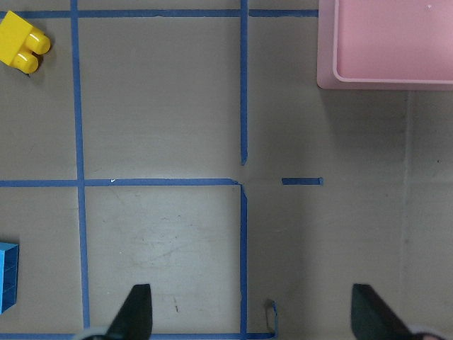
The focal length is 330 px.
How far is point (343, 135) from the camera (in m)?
0.478
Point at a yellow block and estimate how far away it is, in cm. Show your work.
Position in the image: (23, 42)
Opposite edges: (6, 64), (32, 25)
Size in pixels = √((32 - 6)² + (64 - 25)²) = 47 px
Real size ≈ 6.3 cm
Depth = focal length × real size / size in pixels = 330 × 6.3 / 47 = 44.2 cm
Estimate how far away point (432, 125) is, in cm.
47.7
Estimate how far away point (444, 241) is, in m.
0.493
